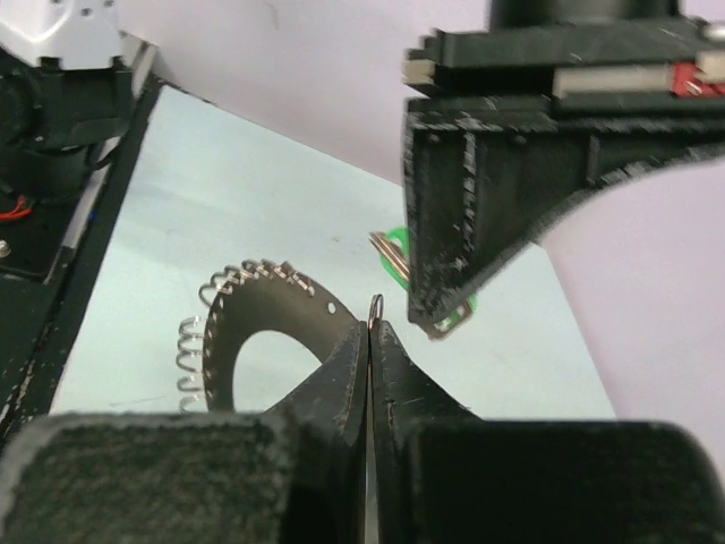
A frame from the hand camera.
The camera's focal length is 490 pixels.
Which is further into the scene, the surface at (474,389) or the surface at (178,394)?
The surface at (474,389).

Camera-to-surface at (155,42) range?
Around 26.0 inches.

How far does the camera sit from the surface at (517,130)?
Around 6.2 inches.

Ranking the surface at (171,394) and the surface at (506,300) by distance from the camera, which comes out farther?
The surface at (506,300).

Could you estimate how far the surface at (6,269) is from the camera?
Around 14.9 inches.

